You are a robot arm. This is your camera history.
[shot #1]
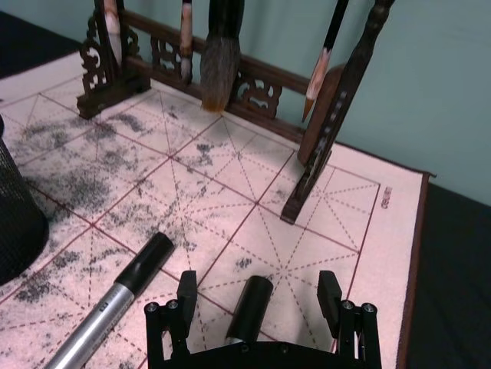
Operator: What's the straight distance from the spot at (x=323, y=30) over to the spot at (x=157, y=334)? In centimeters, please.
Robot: Roughly 31.4 cm in a straight line.
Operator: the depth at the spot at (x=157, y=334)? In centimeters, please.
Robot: About 12.3 cm from the camera.
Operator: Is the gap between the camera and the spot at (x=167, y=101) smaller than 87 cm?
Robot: yes
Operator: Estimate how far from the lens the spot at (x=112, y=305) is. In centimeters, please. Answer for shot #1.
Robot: The camera is 18.6 cm from the spot at (x=112, y=305).
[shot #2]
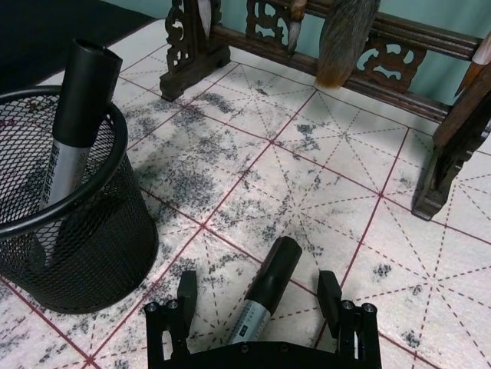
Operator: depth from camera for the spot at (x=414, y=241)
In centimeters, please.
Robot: That's 21.1 cm.
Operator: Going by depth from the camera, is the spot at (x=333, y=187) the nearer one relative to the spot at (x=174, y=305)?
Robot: no
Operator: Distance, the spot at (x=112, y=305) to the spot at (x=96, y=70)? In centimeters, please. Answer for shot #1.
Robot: They're about 25.0 cm apart.
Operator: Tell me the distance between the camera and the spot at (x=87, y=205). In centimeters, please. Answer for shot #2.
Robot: Maybe 12.6 cm.
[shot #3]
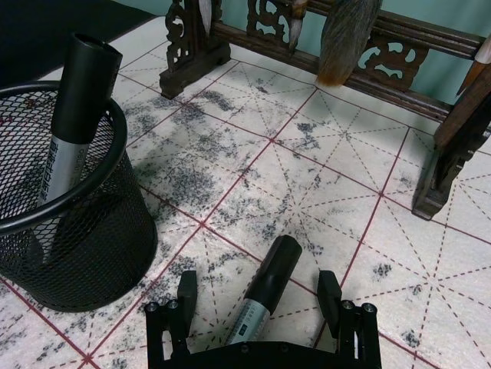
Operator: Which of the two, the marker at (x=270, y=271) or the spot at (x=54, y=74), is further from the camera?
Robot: The farther one is the spot at (x=54, y=74).
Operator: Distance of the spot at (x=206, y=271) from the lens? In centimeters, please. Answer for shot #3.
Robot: I'd estimate 19.2 cm.
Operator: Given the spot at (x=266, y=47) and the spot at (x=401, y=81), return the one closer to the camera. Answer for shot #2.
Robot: It looks like the spot at (x=401, y=81) is nearer.
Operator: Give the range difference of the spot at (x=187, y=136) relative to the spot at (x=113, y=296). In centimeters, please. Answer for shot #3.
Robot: The gap is 9.1 cm.
